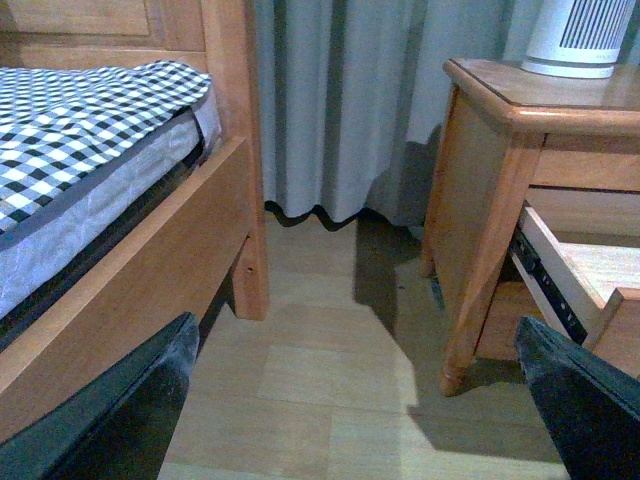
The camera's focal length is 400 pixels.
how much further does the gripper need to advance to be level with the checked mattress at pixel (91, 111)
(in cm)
Measured along the approach axis, the fingertips are short of the checked mattress at pixel (91, 111) by 30.1 centimeters.
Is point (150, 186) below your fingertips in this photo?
No.
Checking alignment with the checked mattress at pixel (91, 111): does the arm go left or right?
Relative to my fingers, the checked mattress at pixel (91, 111) is on my left.
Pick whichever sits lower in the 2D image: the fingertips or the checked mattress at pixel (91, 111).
In the 2D image, the fingertips appear lower than the checked mattress at pixel (91, 111).
